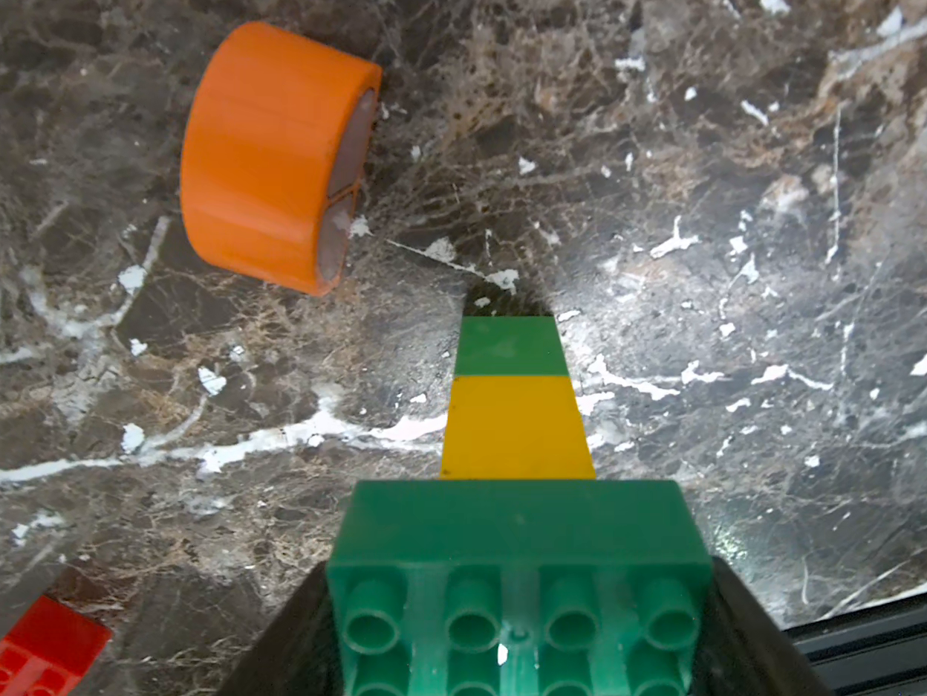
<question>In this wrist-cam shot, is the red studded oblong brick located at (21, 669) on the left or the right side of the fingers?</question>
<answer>Left</answer>
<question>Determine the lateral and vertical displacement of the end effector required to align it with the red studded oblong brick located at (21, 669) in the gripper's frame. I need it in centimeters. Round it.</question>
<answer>Left: 19 centimeters and down: 11 centimeters</answer>
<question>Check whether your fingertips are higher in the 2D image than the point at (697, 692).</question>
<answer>Yes</answer>
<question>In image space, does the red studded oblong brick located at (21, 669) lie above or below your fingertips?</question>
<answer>Below</answer>
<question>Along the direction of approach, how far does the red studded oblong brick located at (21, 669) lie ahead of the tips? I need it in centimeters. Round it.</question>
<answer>Around 5 centimeters</answer>
